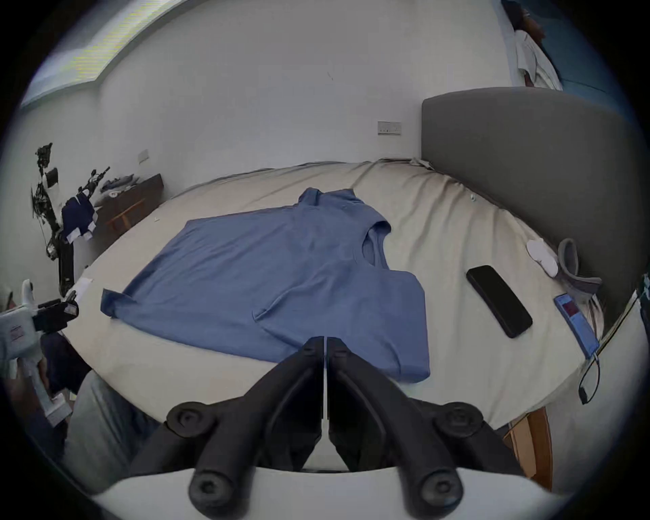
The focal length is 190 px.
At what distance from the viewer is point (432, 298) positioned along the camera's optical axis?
0.859 feet

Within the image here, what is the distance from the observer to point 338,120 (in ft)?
3.60

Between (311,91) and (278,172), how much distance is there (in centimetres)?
63.0

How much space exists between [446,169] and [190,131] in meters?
1.87

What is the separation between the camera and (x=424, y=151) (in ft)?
3.64

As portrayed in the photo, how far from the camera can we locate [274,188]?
816mm

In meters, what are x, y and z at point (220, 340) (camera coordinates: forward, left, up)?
(0.231, 0.146, -0.112)

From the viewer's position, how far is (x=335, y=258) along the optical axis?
357mm

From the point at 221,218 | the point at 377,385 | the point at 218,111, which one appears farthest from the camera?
the point at 218,111

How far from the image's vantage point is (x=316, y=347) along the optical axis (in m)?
0.10

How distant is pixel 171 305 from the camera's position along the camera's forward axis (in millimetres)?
288

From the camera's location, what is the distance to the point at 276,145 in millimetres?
1213

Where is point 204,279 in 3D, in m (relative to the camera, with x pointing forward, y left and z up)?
(0.342, 0.243, -0.038)

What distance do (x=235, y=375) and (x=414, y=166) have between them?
4.378 feet

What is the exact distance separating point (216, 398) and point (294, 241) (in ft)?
1.08

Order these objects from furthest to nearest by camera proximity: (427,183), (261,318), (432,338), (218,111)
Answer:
(218,111), (427,183), (261,318), (432,338)

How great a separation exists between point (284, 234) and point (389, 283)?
270 mm

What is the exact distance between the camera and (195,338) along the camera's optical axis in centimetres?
23.1

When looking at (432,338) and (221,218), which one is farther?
(221,218)

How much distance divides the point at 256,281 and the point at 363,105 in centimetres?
135.6

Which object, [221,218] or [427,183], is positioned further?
[427,183]

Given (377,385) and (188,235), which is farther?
(188,235)

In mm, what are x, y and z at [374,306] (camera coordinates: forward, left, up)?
(256, -69, -64)
